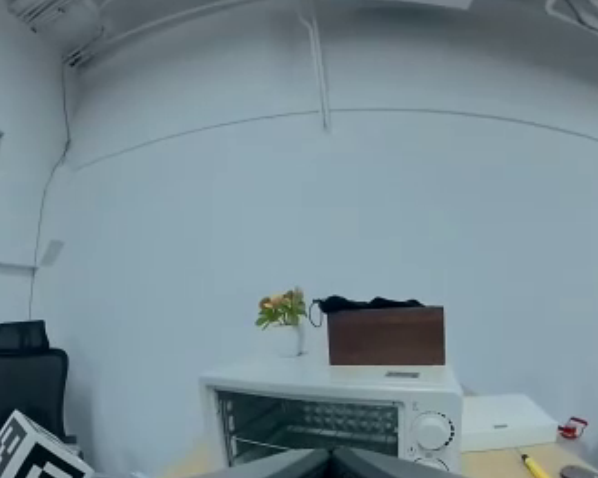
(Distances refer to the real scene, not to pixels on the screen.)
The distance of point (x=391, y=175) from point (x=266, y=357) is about 1.09m.
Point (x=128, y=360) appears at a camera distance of 1.29m.
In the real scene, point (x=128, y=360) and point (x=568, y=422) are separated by 2.40m, point to point.
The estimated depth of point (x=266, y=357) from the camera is 0.56m.
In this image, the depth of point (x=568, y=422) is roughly 0.80m.
